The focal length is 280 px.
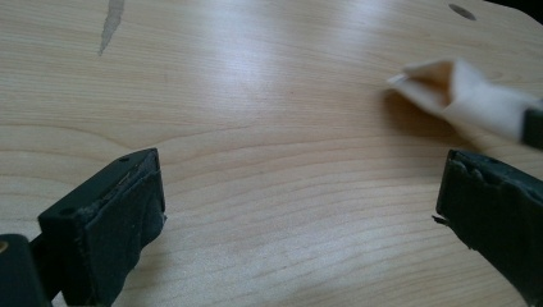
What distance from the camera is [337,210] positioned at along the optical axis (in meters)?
0.138

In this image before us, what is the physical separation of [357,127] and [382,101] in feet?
0.144

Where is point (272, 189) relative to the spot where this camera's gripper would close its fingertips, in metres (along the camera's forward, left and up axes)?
(0.021, 0.009, -0.010)

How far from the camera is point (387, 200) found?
152mm

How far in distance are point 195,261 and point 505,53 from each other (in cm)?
47.0

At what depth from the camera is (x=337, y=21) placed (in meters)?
0.275

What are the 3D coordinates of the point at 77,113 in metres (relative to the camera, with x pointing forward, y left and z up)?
(0.128, 0.090, 0.019)

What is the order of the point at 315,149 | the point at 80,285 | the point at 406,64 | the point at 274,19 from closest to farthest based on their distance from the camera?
the point at 80,285 < the point at 315,149 < the point at 274,19 < the point at 406,64

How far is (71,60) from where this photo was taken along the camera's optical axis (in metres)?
0.146

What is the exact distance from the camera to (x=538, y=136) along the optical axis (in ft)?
0.542

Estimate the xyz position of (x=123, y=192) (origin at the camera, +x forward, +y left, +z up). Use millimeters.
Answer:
(66, 35, -9)

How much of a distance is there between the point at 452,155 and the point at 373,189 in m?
0.076

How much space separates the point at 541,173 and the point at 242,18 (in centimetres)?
26.4

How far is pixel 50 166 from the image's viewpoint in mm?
110

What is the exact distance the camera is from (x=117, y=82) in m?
0.146

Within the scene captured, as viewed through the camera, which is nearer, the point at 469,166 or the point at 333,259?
the point at 469,166

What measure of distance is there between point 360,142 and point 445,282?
0.278 feet

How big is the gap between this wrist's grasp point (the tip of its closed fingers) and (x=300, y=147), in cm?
4.5

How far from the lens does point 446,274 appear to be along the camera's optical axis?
0.438 ft

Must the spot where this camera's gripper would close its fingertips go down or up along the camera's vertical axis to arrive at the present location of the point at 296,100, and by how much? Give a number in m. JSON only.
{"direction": "up", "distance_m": 0.042}

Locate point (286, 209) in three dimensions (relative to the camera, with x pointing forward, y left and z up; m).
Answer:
(0.130, -0.007, -0.026)

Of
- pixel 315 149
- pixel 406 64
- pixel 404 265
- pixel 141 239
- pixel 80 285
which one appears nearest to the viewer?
pixel 80 285

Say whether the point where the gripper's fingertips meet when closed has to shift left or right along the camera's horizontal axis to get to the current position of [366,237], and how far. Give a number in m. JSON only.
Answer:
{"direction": "right", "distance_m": 0.036}

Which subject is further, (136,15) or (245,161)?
(136,15)

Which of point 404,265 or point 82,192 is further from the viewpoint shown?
point 404,265

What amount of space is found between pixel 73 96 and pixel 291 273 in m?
0.130

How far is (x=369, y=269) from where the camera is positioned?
0.406ft
